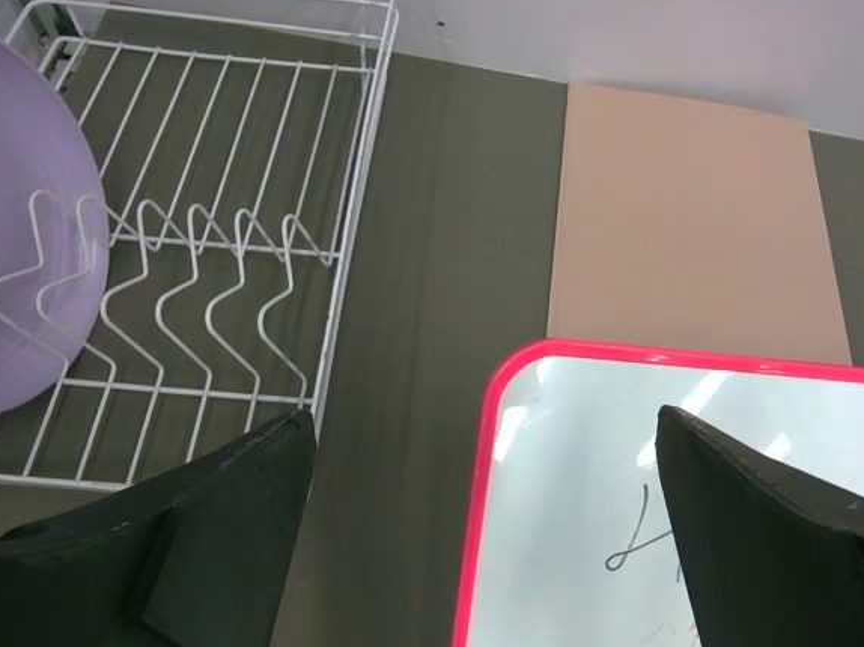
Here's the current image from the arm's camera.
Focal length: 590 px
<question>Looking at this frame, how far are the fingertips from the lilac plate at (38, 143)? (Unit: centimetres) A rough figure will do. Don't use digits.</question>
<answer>thirty-six centimetres</answer>
